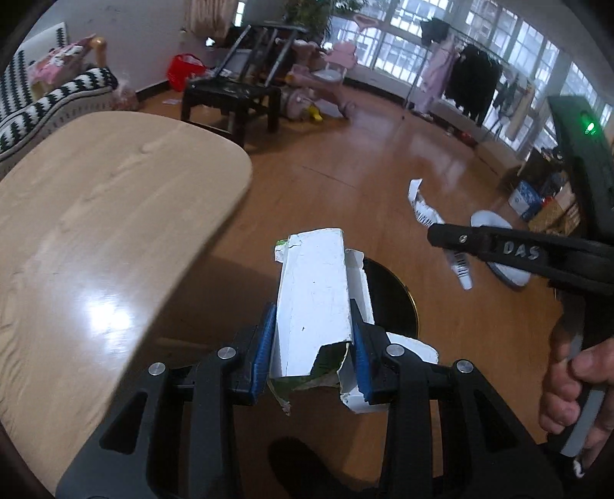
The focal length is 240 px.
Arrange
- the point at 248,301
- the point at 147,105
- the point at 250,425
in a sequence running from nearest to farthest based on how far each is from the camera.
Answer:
the point at 250,425 → the point at 248,301 → the point at 147,105

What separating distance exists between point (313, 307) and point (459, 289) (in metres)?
0.927

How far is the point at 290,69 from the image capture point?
113.8 centimetres

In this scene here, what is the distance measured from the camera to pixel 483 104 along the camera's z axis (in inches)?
61.37

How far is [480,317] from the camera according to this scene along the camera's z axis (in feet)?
2.411

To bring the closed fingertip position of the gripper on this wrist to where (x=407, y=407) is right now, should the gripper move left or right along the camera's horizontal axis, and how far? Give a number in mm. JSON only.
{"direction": "right", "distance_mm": 26}

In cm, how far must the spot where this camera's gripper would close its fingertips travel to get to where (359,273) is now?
4.0

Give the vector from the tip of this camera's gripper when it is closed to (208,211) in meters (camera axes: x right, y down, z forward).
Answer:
(-0.079, -0.064, 0.043)

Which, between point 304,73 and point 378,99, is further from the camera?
point 378,99

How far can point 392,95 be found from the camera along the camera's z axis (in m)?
2.474

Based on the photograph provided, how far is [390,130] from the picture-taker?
1.675m

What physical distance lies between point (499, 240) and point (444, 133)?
3048 mm

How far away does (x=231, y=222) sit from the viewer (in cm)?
18.8

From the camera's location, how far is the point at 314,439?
416mm

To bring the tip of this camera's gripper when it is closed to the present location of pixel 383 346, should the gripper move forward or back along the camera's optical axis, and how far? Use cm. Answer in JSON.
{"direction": "back", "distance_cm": 5.1}

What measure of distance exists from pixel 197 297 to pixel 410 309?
0.514 meters

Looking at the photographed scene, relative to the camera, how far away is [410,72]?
2.271 m

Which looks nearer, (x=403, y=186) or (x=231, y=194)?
(x=231, y=194)

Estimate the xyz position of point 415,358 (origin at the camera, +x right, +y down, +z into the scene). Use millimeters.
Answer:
(36, 37, 67)

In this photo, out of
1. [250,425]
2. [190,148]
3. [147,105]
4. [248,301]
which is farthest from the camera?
[147,105]

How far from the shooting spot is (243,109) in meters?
0.842

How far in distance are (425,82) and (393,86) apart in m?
0.813

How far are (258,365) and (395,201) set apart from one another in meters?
1.087

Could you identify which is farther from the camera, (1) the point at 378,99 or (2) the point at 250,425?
(1) the point at 378,99

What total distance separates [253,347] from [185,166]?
7.80 inches

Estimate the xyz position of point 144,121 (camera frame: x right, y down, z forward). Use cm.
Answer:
(-24.6, -19.2, 25.3)

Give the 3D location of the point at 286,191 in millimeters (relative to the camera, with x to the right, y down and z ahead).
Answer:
(-84, -220, 896)
